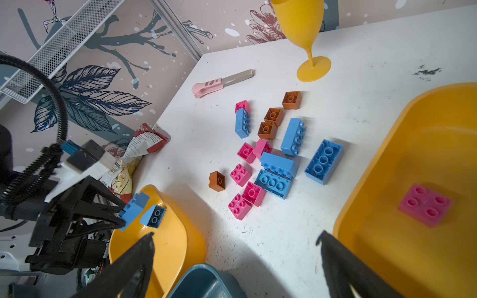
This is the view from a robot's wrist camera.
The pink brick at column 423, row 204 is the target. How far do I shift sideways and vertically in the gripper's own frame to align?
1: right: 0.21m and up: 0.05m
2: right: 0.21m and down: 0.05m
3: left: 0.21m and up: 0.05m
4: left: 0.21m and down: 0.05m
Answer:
2: right: 0.21m and down: 0.05m
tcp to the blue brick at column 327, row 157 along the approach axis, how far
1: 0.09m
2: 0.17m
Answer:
2: 0.17m
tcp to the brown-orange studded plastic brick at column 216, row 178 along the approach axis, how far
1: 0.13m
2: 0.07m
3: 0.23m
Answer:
3: 0.23m
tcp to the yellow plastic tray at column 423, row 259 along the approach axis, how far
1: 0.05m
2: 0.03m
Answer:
1: 0.05m
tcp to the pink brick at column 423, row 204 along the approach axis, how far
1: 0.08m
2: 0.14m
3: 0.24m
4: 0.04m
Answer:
1: 0.08m
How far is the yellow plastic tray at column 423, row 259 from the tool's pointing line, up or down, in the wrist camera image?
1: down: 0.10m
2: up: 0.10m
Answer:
1: down: 0.10m
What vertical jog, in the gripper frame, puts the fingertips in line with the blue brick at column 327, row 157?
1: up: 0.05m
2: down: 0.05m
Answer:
2: down: 0.05m
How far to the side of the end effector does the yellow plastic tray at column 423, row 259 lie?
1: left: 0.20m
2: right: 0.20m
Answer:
2: right: 0.20m
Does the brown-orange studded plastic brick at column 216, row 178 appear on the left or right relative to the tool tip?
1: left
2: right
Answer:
1: left
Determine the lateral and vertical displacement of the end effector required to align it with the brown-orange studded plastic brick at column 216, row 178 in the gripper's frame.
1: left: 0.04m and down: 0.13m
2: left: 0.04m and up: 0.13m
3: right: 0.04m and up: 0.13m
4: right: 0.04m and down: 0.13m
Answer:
1: left: 0.04m and down: 0.13m
